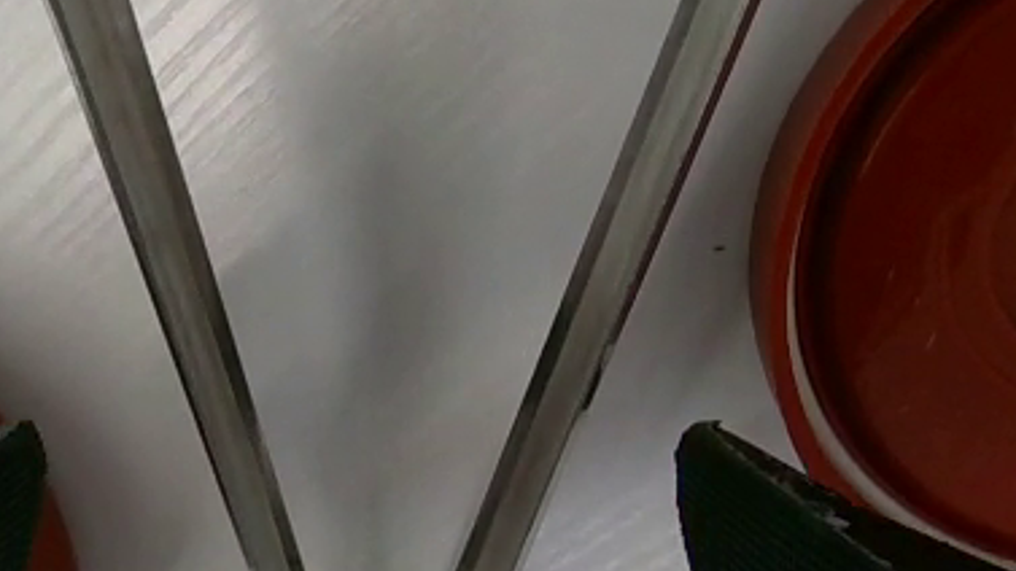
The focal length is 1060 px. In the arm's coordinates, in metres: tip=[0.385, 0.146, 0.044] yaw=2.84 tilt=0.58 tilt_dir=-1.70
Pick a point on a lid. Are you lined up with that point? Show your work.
Lid: at (1014, 278)
Where the gripper would land: (371, 371)
Gap right in the picture ≈ 0.094 m
Gap up in the picture ≈ 0.023 m
Picture right, in the arm's axes = (cos(yaw), sin(yaw)) = (cos(2.84), sin(2.84)) = (-0.955, 0.297)
Picture up, in the arm's axes = (-sin(yaw), cos(yaw)) = (-0.297, -0.955)
Move = gap right × picture right + gap up × picture up = 0.094 × (-0.955, 0.297) + 0.023 × (-0.297, -0.955) = (-0.097, 0.006) m
Goal = tip + move = (0.385, 0.146) + (-0.097, 0.006) = (0.288, 0.152) m
Distance to move = √((-0.097)² + 0.006²) = 0.097 m
Lined up (within 0.02 m)? 0.097 ≥ 0.02, so no
